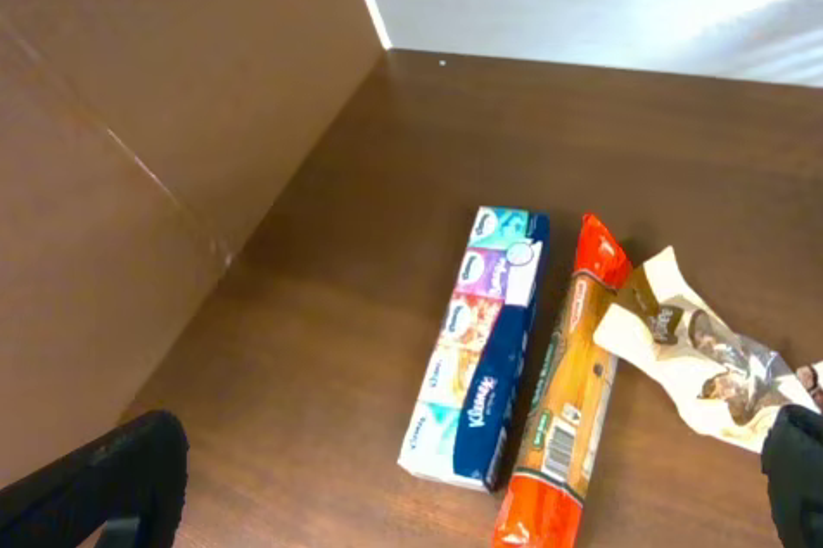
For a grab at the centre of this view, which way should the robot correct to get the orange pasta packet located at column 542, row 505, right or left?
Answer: right
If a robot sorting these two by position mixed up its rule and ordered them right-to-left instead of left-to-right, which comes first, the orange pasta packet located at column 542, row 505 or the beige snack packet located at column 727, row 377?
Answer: the beige snack packet
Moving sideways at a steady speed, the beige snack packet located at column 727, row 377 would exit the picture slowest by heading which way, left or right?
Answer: left
